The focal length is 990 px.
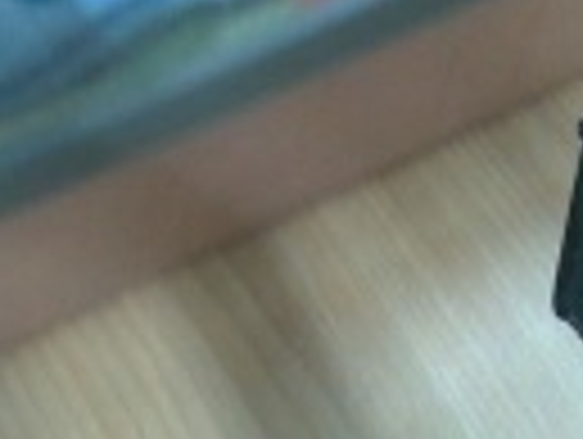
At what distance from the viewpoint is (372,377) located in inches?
8.96

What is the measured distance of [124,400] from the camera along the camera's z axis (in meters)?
0.22

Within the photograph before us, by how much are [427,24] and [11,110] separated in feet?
0.27

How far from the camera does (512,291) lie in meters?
0.24

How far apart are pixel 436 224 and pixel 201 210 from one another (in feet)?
0.20

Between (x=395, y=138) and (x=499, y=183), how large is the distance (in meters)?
0.03

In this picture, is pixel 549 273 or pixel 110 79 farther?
pixel 549 273

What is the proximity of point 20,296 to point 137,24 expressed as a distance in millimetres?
63

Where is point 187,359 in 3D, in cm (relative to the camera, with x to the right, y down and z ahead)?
(-2.4, 3.2, 22.9)

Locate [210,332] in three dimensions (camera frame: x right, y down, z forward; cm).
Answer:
(-1.9, 2.6, 23.2)

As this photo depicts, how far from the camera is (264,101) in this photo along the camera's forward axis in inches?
6.69

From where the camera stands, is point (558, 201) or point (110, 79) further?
point (558, 201)

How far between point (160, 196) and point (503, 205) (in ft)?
0.29

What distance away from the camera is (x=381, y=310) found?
234 millimetres

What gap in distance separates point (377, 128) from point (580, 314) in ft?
0.42

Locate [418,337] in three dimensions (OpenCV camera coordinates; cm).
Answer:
(2.7, 2.6, 23.2)

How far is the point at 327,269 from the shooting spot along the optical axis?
0.782 ft

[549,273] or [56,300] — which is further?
[549,273]

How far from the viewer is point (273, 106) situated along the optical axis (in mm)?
188

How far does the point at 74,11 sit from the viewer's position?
188mm

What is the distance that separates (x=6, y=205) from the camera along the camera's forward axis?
0.516 ft
